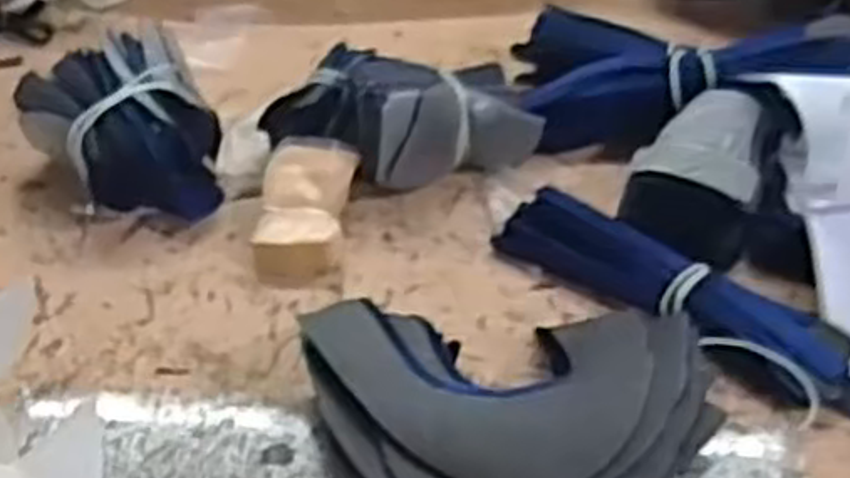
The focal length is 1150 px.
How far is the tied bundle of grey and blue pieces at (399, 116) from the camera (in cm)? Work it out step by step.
Edges: (268, 105), (538, 144)
Physical span ≈ 17.3 cm
Apparent span = √((538 − 268)² + (144 − 105)²) = 273 px
Depth = focal length × physical span / apparent span = 1150 × 17.3 / 273 = 72.9 cm
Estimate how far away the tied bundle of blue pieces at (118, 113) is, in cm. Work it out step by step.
Edges: (19, 124), (221, 125)
Physical span ≈ 12.8 cm
Apparent span = √((221 − 19)² + (125 − 124)²) = 202 px
Depth = focal length × physical span / apparent span = 1150 × 12.8 / 202 = 72.9 cm
